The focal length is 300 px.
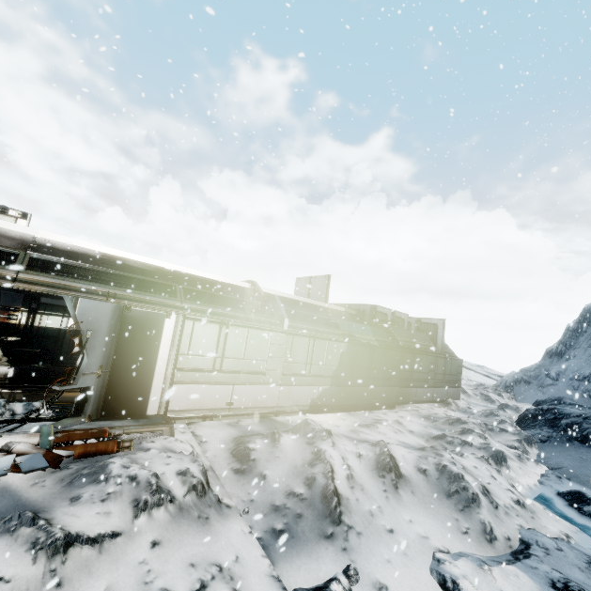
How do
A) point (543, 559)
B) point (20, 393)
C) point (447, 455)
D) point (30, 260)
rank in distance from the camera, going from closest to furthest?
point (543, 559) < point (447, 455) < point (20, 393) < point (30, 260)

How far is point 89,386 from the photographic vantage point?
681cm

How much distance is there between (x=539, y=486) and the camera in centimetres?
1003

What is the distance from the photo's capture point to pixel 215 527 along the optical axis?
489 cm

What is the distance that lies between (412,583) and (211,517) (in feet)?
11.3

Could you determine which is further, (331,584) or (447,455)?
(447,455)

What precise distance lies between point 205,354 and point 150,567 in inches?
204

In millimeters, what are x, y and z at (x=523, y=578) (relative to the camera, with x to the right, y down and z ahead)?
(4020, 4992, 5250)

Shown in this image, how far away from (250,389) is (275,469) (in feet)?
10.3

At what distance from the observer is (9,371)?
10.7m

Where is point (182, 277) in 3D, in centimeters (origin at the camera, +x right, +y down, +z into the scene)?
(-404, -61, 1079)

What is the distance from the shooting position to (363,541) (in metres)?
5.32

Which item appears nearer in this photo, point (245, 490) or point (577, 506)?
point (245, 490)

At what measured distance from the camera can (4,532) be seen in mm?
3484

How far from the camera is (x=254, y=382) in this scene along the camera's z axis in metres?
9.61

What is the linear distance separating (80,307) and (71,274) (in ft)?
21.3

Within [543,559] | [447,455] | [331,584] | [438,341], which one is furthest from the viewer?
[438,341]

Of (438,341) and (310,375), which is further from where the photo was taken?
(438,341)

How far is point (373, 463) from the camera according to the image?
747cm

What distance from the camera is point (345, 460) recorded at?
23.8 feet

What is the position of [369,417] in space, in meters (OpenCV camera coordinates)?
(3.01, 4.98, 12.13)

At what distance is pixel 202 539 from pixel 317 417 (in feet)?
22.3

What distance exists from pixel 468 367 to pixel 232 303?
44.7 meters
